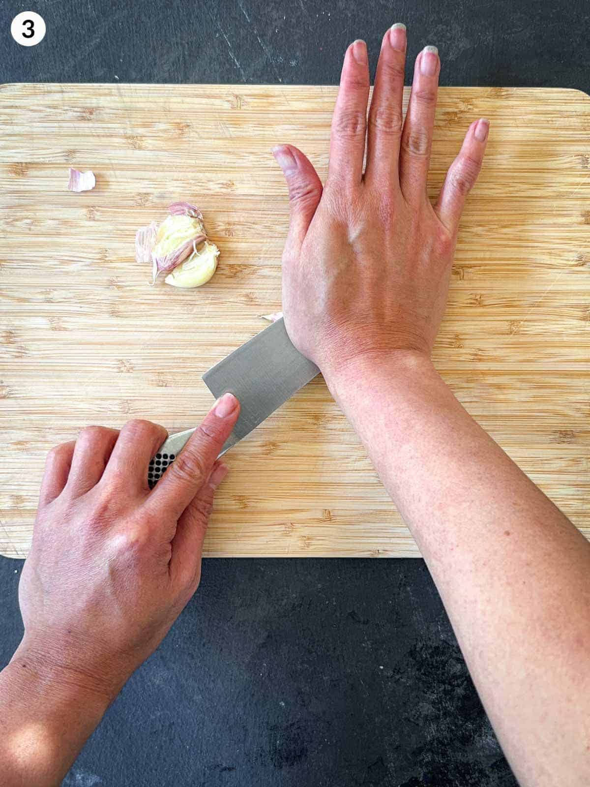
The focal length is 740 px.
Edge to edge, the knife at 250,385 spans four centimetres.
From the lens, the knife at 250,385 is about thirty-seven centimetres away.
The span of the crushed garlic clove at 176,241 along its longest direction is four centimetres.
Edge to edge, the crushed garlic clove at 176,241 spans two centimetres.
